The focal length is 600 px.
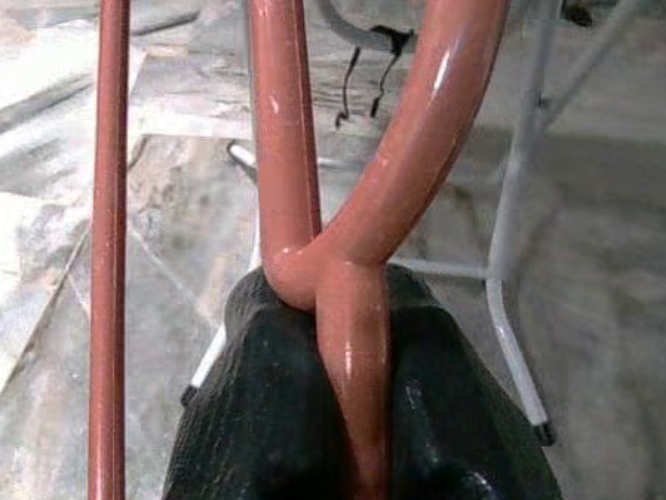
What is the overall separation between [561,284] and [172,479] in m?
1.064

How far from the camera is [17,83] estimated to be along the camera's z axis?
4.410 feet

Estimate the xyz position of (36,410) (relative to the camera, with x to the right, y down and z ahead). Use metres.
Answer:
(-0.413, 0.223, 0.803)

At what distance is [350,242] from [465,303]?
0.957 metres

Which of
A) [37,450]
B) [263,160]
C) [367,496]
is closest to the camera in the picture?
[367,496]

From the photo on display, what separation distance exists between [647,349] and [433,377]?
1.030 meters

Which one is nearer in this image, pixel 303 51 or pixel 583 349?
pixel 303 51

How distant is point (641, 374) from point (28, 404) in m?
0.893

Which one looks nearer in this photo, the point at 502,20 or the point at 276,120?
the point at 502,20

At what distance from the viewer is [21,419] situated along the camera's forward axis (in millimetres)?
791

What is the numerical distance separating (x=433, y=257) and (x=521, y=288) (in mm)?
151

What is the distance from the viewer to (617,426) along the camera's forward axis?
0.873 m

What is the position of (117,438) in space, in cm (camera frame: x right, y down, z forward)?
(-3.9, 3.4, 10.6)

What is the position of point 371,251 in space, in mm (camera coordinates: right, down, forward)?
(4, 0, 66)

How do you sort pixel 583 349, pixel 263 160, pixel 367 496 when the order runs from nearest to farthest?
pixel 367 496 < pixel 263 160 < pixel 583 349

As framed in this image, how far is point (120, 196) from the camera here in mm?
115

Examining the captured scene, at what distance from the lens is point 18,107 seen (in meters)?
1.280

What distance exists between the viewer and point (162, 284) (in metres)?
0.975

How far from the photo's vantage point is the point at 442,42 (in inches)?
2.41

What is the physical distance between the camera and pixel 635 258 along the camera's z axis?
111.2 cm

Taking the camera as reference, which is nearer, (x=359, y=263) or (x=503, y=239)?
(x=359, y=263)

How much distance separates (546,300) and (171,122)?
828mm

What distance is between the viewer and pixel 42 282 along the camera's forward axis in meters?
0.954
